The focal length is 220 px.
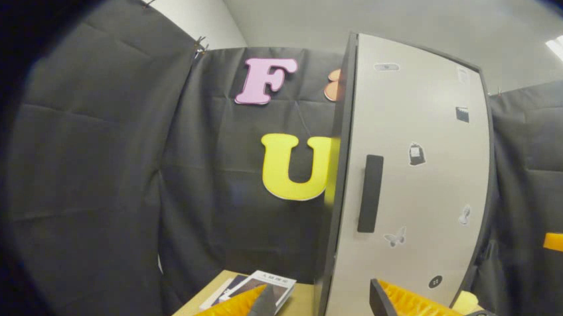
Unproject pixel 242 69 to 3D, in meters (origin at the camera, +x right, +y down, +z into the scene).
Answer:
(-0.247, -0.591, 1.146)

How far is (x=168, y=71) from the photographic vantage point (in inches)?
39.38

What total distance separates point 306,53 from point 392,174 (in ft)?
3.628

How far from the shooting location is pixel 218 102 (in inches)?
43.48

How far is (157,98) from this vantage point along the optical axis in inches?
36.37

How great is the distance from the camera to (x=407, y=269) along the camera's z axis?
1.077ft

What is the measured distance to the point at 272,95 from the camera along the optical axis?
1.100 m

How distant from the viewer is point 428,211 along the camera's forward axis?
0.344 meters

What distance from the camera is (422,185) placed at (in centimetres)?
35.2

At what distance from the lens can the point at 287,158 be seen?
0.963 metres

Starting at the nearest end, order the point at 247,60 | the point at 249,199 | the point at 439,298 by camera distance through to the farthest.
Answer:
the point at 439,298 → the point at 249,199 → the point at 247,60

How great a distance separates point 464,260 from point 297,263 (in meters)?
0.730

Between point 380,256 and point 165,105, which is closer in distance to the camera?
point 380,256

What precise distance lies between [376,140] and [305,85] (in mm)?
827

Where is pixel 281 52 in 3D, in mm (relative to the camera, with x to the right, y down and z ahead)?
(-29, -750, 1180)

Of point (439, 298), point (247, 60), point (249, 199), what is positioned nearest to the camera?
point (439, 298)

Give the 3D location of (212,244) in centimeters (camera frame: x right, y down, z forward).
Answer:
(-36.5, 47.0, 94.3)

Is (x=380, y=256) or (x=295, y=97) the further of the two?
(x=295, y=97)

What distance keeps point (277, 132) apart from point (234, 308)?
3.129 feet

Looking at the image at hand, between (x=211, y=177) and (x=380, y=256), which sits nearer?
(x=380, y=256)

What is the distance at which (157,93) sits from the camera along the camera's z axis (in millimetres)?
926

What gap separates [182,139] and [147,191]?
1.154ft

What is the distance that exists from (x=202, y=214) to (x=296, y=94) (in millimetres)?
839
